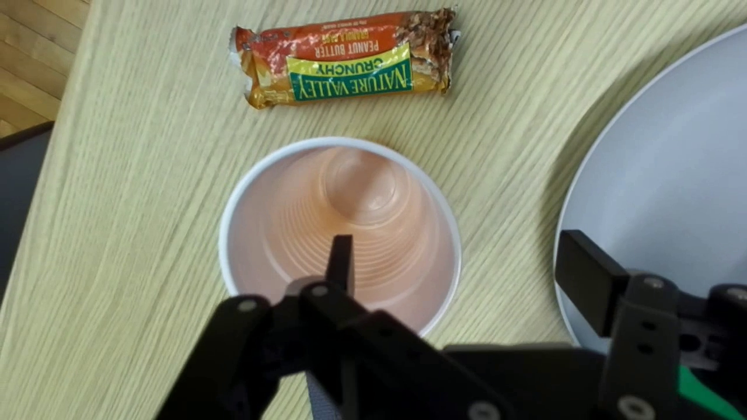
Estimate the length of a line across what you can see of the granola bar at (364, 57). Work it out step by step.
Actual size ≈ 11.8 cm
Edges: (242, 69), (451, 49)
Apparent size = √((451 - 242)² + (69 - 49)²) = 210 px
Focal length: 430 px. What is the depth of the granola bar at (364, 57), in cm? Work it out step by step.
Depth = focal length · actual size / apparent size = 430 · 11.8 / 210 = 24.2 cm
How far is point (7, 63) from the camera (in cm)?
103.6
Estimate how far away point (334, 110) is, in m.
0.265
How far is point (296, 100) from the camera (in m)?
0.244
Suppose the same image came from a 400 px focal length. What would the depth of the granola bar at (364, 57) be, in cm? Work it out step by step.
Depth = focal length · actual size / apparent size = 400 · 11.8 / 210 = 22.5 cm
